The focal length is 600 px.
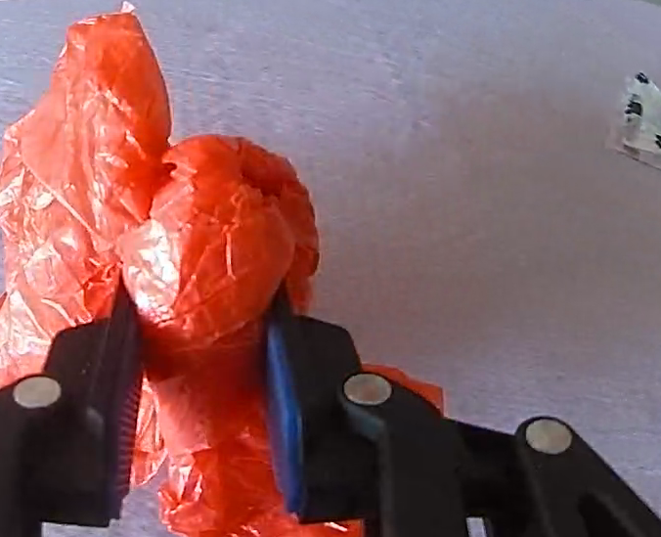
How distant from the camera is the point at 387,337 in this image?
18.0cm

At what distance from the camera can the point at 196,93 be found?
215 millimetres

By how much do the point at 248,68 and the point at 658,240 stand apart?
0.590 feet

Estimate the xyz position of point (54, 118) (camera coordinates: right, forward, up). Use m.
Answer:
(-0.067, 0.131, 0.035)

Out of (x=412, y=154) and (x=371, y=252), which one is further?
(x=412, y=154)

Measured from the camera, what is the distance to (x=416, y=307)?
18.7 cm

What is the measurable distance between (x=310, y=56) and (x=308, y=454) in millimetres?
192

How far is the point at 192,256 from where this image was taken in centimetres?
9.8

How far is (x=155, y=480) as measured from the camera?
0.483 feet

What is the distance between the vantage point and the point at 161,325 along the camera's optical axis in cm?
9.9

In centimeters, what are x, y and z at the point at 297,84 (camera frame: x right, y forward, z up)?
(-1.2, 22.5, 7.1)

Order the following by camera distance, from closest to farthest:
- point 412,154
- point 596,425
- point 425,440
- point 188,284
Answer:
point 425,440
point 188,284
point 596,425
point 412,154

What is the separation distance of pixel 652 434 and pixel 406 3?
21.4cm

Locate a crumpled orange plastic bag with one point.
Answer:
(146,199)

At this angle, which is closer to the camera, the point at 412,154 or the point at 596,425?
the point at 596,425

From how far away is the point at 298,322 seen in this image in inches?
4.00

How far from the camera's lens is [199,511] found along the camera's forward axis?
104 millimetres

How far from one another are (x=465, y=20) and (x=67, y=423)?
10.02 inches
